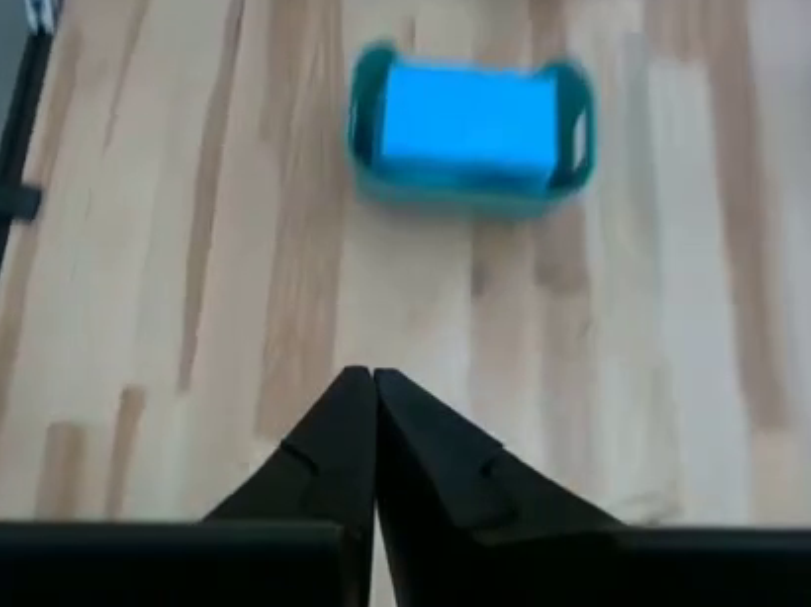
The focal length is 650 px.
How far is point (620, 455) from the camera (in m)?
0.401
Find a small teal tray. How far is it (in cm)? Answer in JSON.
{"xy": [477, 194], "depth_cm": 39.7}
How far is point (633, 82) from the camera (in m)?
0.478
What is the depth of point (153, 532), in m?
0.036
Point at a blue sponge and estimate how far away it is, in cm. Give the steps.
Pixel: (467, 125)
Edges: (382, 116), (557, 132)
Size in the image = √((557 − 382)² + (132 − 116)²) = 176 px
Real size ≈ 10.6 cm
Distance = focal length × real size ÷ size in the image = 650 × 10.6 ÷ 176 = 39.1 cm
